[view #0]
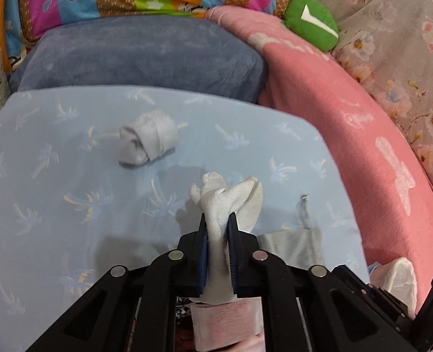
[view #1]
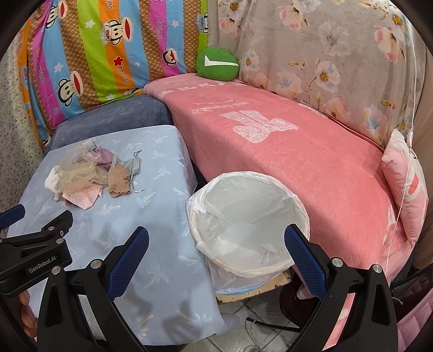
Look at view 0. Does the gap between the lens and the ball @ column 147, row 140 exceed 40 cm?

No

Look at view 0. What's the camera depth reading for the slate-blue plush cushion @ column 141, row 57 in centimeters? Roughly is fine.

Roughly 34 cm from the viewpoint.

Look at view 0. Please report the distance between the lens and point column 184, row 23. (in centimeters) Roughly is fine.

Around 53 cm.

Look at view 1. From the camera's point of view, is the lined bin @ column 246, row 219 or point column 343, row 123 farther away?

My answer is point column 343, row 123.

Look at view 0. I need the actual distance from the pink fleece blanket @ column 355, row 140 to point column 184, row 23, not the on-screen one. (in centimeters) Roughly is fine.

Roughly 68 cm in a straight line.

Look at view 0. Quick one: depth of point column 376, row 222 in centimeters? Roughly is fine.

It's roughly 33 cm from the lens.

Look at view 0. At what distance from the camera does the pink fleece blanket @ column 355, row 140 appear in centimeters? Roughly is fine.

35 cm from the camera.

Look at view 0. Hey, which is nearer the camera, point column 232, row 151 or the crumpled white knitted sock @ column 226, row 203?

The closer one is the crumpled white knitted sock @ column 226, row 203.

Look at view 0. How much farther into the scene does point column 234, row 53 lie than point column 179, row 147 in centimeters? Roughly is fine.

Approximately 24 cm.

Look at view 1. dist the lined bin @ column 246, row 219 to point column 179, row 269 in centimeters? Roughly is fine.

~30 cm

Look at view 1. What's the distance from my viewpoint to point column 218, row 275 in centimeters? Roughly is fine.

Its depth is about 28 cm.

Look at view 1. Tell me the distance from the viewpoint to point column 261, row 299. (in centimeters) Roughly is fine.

Close to 78 cm.

